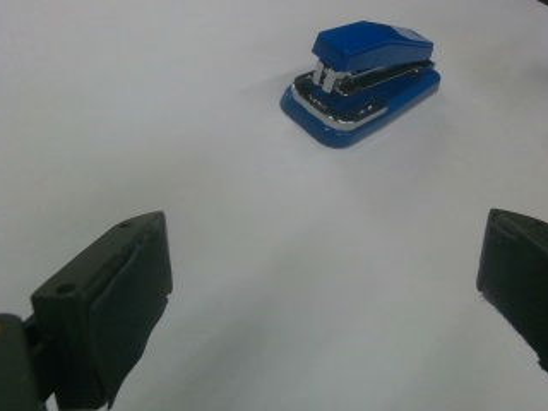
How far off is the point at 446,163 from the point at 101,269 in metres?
0.227

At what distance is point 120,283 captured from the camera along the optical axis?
0.073 m

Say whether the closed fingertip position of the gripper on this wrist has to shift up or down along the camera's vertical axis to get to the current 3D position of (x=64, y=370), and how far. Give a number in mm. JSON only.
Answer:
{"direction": "down", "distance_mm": 21}

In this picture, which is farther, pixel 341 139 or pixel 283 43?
pixel 283 43

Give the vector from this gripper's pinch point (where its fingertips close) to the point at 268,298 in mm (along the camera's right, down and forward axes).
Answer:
(-16, 34, 52)

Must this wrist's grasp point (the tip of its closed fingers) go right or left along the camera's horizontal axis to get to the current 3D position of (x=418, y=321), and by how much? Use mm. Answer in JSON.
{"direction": "right", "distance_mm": 53}

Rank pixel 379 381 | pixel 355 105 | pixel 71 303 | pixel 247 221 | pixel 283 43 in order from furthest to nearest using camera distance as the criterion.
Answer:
pixel 283 43, pixel 355 105, pixel 247 221, pixel 379 381, pixel 71 303

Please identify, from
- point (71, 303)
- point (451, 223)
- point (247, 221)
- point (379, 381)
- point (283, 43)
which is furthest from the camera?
point (283, 43)

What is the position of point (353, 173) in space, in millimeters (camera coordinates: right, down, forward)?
(48, -19, 220)

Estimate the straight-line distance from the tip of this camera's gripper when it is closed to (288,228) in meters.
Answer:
0.077

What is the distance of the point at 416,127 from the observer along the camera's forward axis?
25.9 centimetres

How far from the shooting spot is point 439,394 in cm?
15.1

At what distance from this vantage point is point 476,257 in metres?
0.196

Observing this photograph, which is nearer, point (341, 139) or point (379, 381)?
point (379, 381)

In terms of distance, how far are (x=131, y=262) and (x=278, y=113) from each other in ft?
0.604

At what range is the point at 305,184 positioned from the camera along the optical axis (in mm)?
210

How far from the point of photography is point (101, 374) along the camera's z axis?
6.6cm

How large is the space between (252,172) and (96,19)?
17.7cm

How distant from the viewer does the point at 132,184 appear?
0.628 feet

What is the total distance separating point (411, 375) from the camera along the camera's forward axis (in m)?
0.154

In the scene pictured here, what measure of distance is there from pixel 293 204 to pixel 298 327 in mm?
66

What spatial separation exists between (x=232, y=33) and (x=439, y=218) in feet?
0.685

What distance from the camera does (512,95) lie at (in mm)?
308

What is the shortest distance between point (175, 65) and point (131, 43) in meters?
0.038

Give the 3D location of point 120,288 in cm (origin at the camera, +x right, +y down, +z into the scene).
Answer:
(-2.9, 1.6, 7.3)

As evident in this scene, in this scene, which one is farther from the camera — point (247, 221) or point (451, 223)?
point (451, 223)

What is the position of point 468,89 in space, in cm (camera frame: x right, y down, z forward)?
(16.1, -9.6, 30.1)
